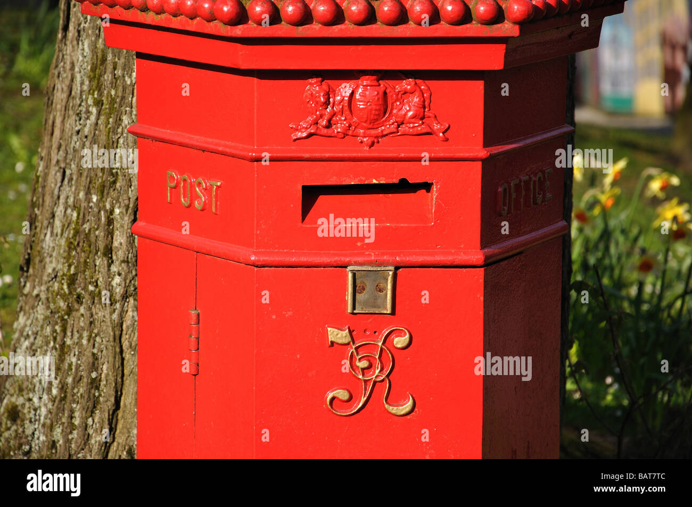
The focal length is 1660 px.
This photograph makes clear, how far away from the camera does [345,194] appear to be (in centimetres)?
380

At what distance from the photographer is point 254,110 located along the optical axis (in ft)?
11.9

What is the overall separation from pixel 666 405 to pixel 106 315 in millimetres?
2542

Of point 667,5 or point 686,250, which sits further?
point 667,5

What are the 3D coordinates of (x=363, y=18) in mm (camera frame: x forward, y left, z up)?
(3402, -36, 483)

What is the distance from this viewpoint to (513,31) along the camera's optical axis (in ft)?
11.3

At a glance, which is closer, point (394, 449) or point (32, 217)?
point (394, 449)

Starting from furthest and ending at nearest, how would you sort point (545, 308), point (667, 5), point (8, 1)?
point (667, 5)
point (8, 1)
point (545, 308)

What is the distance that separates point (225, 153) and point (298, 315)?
16.2 inches

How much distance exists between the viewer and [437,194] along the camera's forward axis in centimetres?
372

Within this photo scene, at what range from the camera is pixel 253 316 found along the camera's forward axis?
12.5 ft

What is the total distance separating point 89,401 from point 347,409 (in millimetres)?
1440

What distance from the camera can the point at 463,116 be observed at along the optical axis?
12.0 ft

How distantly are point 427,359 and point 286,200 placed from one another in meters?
0.53

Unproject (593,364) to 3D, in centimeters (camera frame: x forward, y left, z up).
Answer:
(732, -109, -49)

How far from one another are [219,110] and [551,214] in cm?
102

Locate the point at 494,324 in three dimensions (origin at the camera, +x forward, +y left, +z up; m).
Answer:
(3.97, -0.36, -0.17)

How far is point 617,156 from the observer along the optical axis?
46.8ft

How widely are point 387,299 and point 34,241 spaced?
1972 millimetres

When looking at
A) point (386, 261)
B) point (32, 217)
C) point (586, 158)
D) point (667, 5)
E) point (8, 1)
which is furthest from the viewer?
point (667, 5)

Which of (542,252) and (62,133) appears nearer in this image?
(542,252)

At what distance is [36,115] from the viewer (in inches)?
468

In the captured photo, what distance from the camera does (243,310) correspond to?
3.85 m
